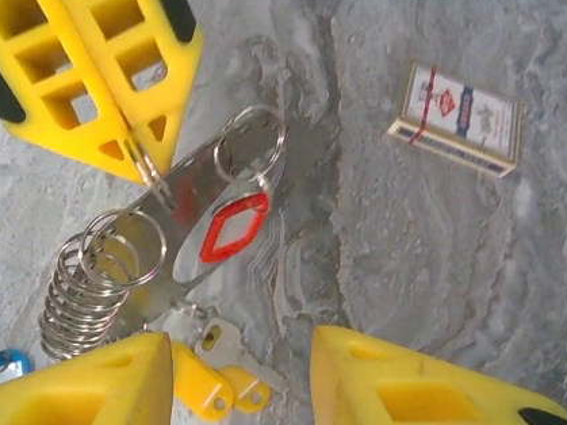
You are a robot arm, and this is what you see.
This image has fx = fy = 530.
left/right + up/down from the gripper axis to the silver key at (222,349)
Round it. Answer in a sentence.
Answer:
The alignment correction needed for the silver key at (222,349) in the tool frame is 1 cm left and 15 cm down.
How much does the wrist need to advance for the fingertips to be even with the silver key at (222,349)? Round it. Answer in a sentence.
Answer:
Measured along the approach axis, the fingertips are short of the silver key at (222,349) by 14 cm.
